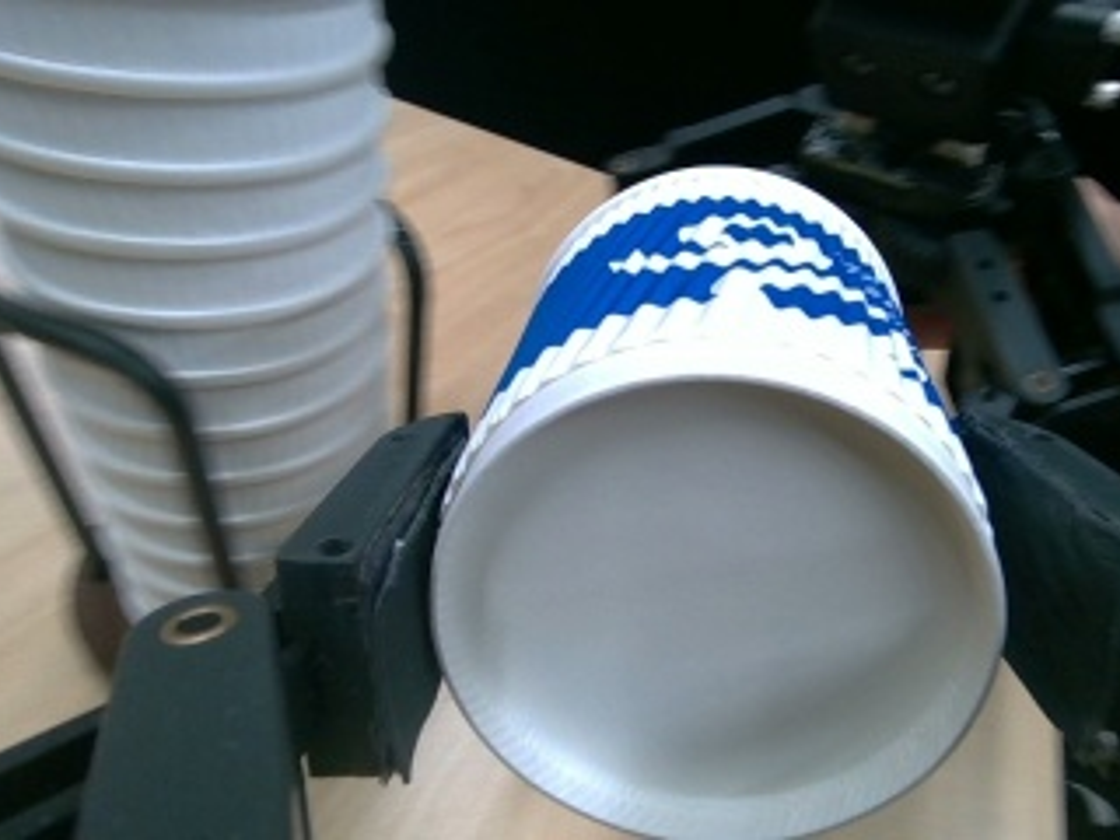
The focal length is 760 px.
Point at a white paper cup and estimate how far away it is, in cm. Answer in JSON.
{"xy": [719, 603], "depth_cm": 7.6}
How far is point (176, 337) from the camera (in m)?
0.148
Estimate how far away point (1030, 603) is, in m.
0.082
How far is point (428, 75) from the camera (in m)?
0.870
